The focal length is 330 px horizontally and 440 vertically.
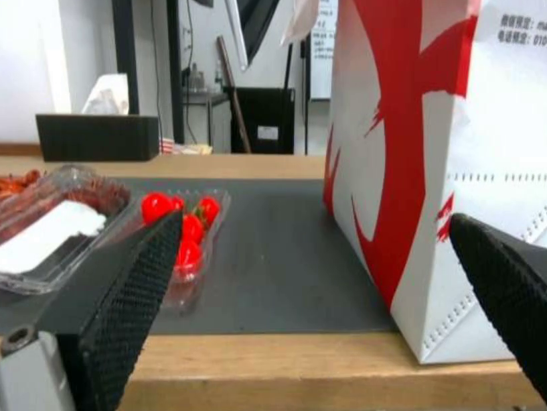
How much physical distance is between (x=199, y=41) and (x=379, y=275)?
2.704 metres

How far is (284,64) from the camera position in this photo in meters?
2.678

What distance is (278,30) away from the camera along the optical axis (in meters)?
2.618

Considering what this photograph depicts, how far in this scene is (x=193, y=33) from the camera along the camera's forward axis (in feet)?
8.647

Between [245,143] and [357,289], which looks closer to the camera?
[357,289]

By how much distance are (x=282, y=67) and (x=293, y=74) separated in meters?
0.103

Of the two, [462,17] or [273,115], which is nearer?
[462,17]

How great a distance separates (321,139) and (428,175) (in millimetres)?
2651

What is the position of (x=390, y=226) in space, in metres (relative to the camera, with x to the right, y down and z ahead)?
(0.086, 0.011, 0.234)

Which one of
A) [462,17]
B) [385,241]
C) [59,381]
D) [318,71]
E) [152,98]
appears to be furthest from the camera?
[318,71]

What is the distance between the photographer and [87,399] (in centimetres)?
7.5

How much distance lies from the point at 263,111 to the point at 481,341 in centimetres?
269.5

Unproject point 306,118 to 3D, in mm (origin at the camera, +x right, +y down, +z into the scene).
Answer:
(280, -539, 2672)

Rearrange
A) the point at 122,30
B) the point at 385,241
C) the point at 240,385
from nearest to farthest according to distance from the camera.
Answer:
the point at 240,385 < the point at 385,241 < the point at 122,30

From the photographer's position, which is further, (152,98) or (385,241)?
(152,98)

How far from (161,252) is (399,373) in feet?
0.497

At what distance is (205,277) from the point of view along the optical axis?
293 millimetres

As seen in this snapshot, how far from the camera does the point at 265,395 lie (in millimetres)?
190

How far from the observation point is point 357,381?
18.9 cm

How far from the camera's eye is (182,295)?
0.854ft

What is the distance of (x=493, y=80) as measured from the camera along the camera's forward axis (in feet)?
0.534

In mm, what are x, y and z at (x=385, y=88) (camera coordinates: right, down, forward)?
(85, -66, 240)

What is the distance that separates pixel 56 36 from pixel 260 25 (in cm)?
76.0
